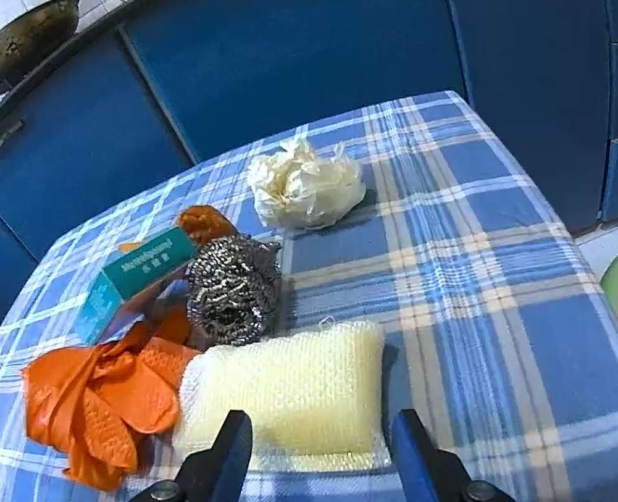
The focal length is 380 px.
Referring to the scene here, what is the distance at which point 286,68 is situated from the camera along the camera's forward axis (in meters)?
0.518

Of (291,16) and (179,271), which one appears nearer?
(179,271)

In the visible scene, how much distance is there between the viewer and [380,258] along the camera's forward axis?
19.3 centimetres

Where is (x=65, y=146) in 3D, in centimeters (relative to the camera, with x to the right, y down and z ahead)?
(-39.3, -19.0, 51.2)

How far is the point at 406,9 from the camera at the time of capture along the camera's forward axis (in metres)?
0.480

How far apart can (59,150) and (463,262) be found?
0.618m

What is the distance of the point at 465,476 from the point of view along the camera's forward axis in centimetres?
7.4

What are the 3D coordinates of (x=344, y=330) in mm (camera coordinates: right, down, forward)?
(13, 30, 139)

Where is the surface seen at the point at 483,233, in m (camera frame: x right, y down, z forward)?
(0.089, -0.012, 0.180)

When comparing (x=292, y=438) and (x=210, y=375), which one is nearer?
(x=292, y=438)

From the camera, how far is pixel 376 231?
0.210 metres

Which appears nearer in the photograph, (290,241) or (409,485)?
(409,485)

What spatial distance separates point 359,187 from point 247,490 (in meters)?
0.167

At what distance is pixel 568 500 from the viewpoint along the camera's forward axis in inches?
3.12

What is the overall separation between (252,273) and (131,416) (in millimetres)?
86

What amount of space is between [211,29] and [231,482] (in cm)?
55.1

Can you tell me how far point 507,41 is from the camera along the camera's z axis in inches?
20.33

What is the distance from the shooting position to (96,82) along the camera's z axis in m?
0.471

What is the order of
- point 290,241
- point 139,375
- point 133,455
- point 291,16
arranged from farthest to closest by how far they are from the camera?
point 291,16 > point 290,241 > point 139,375 > point 133,455

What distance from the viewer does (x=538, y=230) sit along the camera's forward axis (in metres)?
0.168

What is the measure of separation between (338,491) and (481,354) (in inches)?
2.98

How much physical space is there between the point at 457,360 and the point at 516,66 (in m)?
0.638

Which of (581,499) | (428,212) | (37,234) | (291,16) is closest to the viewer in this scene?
(581,499)
